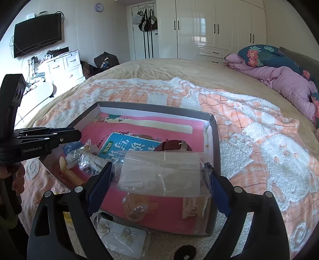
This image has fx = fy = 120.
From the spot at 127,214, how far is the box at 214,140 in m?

around 0.178 m

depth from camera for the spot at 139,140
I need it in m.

around 0.232 m

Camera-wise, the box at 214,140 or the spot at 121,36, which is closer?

the box at 214,140

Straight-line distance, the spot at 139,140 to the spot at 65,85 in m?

around 1.515 m

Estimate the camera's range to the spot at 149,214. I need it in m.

around 0.130 m

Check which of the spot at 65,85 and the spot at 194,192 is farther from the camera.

the spot at 65,85

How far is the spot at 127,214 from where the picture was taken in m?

around 0.114 m

